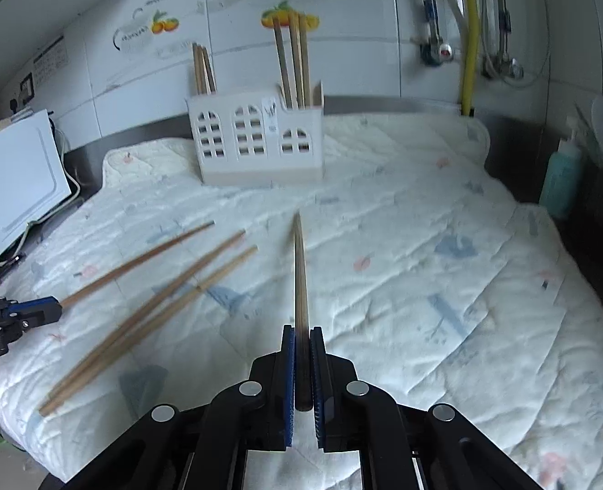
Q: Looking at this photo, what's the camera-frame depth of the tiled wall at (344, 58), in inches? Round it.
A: I'd say 16 inches.
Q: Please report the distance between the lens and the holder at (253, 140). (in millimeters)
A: Around 364 millimeters.
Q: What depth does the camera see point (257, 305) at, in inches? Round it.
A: It's roughly 8 inches from the lens.
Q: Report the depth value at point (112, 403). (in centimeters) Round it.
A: About 13 centimeters.
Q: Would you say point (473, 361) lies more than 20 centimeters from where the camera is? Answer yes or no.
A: no
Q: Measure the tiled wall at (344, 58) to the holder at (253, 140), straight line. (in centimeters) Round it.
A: roughly 23 centimeters
